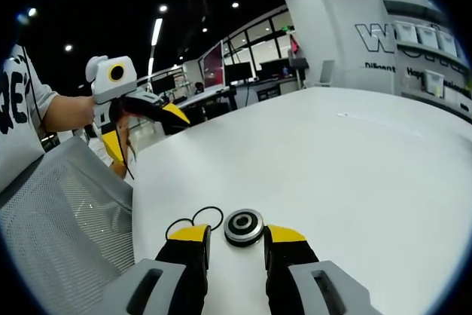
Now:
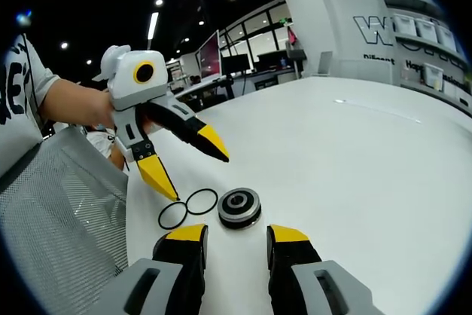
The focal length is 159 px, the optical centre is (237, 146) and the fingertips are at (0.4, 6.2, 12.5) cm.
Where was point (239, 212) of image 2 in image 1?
[243, 232]
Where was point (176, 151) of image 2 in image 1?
[181, 165]
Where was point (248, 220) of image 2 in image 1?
[252, 239]
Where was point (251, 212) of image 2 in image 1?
[255, 232]
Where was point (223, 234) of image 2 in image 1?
[228, 252]
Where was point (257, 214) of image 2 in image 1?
[260, 234]
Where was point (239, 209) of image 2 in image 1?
[244, 230]
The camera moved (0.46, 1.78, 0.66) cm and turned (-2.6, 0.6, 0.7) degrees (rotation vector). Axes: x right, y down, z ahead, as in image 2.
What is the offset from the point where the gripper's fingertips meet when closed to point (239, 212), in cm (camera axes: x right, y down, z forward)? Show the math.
Match in image 1: (243, 232)
Lens distortion: too large to triangulate
Estimated depth ≈ 13.7 cm
Right of the camera ≈ 0.1 cm
Down from the camera ≈ 6.0 cm
Offset = (right, down, depth) - fingertips = (0.1, 6.0, 13.7) - (0.4, 6.2, 12.5) = (-0.3, -0.2, 1.2) cm
Would the fingertips close on that exact spot? maybe
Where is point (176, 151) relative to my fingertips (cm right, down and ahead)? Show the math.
Match in image 1: (181, 165)
Lens distortion: small
Corrected for the turn = (181, 165) rotated by (2.6, -0.6, -0.7) degrees = (180, 158)
Shift in y = 158 - 151 = 7 px, too small to triangulate
Estimated depth ≈ 34.1 cm
Right of the camera ≈ -13.8 cm
Down from the camera ≈ 1.2 cm
Offset = (right, down, depth) - fingertips = (-13.8, 1.2, 34.1) - (0.4, 6.2, 12.5) = (-14.2, -5.0, 21.6) cm
Would the fingertips close on that exact spot? no
